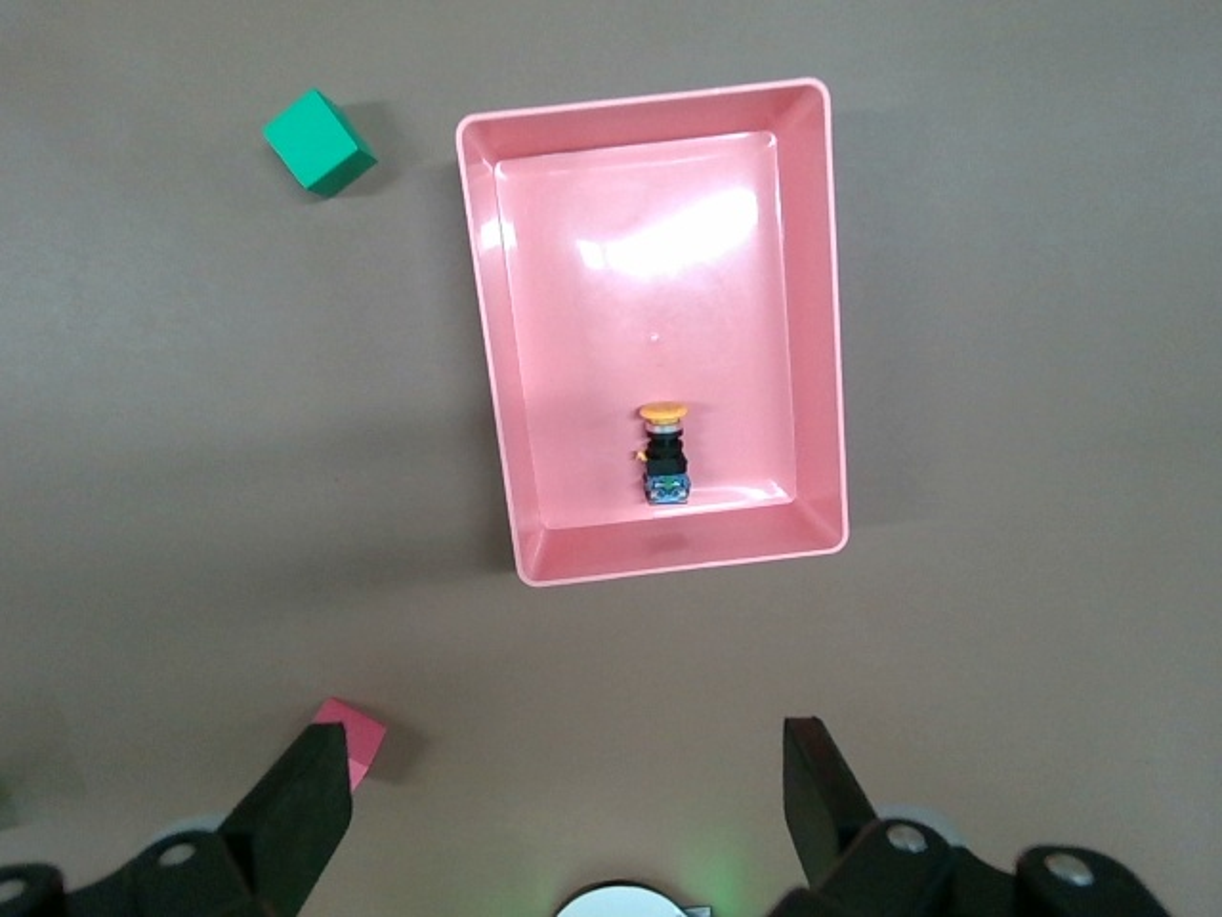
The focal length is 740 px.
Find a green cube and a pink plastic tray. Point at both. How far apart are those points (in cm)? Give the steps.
Green cube: at (312, 134), depth ≈ 50.6 cm
Pink plastic tray: at (655, 230), depth ≈ 57.4 cm
Offset across the image ≈ 24.5 cm
Depth offset = 57.4 - 50.6 = 6.8 cm
Distance = sqrt(offset across the image^2 + depth offset^2) = sqrt(24.5^2 + 6.8^2) = 25.4 cm
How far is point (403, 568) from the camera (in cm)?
63.2
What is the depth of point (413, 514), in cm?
62.1
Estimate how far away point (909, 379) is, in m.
0.606
